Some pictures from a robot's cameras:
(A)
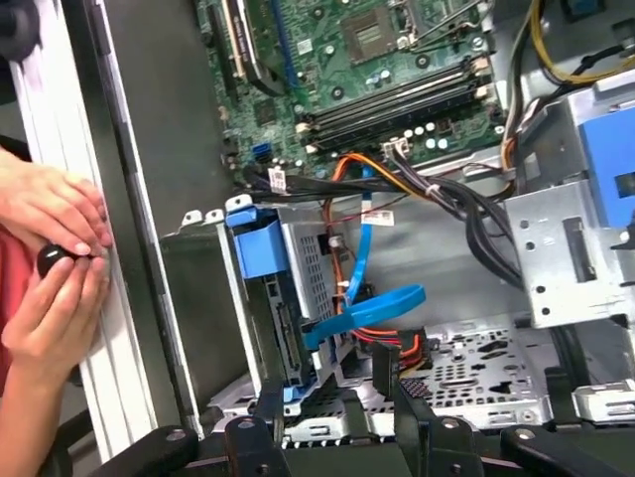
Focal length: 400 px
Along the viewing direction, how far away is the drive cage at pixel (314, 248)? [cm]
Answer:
27.1 cm
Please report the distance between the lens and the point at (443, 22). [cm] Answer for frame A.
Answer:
30.2 cm
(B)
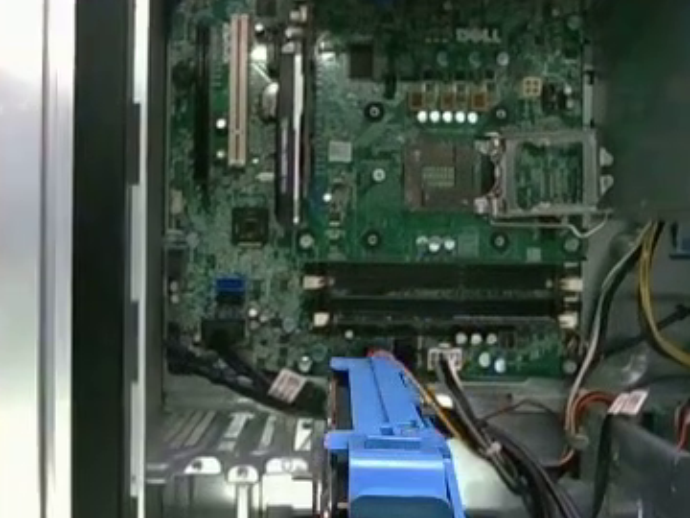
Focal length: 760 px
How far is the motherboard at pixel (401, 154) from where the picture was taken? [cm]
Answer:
44.7 cm
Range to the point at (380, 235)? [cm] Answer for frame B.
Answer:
44.7 cm
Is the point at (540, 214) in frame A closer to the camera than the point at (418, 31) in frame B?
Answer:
Yes
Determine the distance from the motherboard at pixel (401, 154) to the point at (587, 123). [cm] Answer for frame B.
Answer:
11.3 cm
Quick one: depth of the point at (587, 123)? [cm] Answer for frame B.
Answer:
45.4 cm
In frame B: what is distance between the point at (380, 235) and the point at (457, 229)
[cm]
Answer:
4.5 cm
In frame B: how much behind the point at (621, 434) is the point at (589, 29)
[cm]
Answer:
7.5 cm
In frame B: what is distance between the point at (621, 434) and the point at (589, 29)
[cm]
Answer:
23.8 cm
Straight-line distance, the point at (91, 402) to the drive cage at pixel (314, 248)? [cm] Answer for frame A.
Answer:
41.5 cm
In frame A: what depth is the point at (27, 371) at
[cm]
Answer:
46.1 cm
